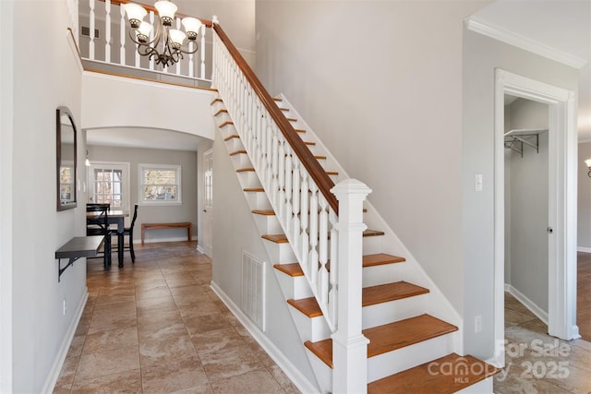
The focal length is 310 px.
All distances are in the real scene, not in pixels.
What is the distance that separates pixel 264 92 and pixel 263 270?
1482 millimetres

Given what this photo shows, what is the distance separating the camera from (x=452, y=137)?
2.09 metres

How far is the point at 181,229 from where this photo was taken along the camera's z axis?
8133mm

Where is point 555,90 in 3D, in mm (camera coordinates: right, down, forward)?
(2095, -856, 2502)

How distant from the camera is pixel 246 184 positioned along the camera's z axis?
2939 millimetres

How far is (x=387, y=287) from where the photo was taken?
7.55ft

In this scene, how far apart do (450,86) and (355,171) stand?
1159 millimetres

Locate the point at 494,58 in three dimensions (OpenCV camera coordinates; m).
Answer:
(1.39, -0.97, 2.17)

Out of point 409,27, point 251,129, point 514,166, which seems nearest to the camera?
point 409,27

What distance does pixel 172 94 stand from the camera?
3.76 meters

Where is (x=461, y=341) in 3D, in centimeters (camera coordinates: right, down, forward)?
(110, 96, 206)

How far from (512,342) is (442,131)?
75.4 inches

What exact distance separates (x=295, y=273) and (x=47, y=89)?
1.92m

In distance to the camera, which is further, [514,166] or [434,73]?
[514,166]

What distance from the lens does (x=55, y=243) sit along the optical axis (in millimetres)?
2164

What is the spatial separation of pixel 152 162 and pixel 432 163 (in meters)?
7.30

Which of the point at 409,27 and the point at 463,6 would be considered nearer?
the point at 463,6

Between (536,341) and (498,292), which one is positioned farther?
(536,341)

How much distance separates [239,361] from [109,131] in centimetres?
529

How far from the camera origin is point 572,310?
8.89 ft

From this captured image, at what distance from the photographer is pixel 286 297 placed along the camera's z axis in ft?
7.15

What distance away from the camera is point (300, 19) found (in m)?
4.04

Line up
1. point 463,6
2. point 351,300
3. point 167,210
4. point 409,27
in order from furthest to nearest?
1. point 167,210
2. point 409,27
3. point 463,6
4. point 351,300
